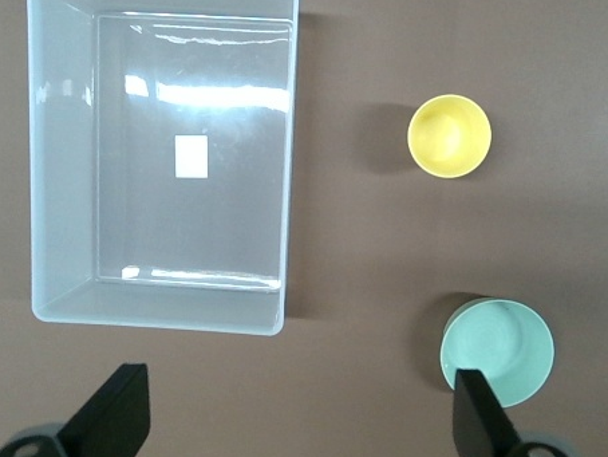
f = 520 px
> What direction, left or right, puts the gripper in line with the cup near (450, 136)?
right
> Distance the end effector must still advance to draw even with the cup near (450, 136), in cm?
39.7 cm
